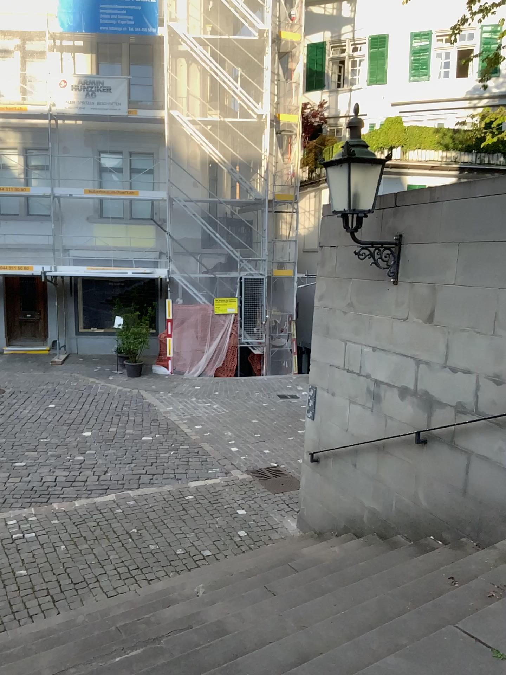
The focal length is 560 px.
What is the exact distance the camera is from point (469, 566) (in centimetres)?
326

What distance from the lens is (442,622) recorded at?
239 cm

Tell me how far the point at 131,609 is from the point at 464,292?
3.23 m

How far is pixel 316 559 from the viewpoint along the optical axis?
4203 millimetres

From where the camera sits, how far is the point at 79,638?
11.7 ft

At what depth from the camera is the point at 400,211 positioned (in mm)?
4578

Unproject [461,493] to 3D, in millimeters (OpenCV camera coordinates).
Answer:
(1468, 1143, 3957)

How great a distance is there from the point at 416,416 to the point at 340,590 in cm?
161

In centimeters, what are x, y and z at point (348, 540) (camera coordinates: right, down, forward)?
(79, 174, 466)

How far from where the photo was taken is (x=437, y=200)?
163 inches

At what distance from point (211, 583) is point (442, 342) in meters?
2.49

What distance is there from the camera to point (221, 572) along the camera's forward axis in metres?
4.53

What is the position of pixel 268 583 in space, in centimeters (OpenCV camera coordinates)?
(12, 172, 384)

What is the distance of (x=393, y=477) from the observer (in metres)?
4.65

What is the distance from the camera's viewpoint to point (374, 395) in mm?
4961
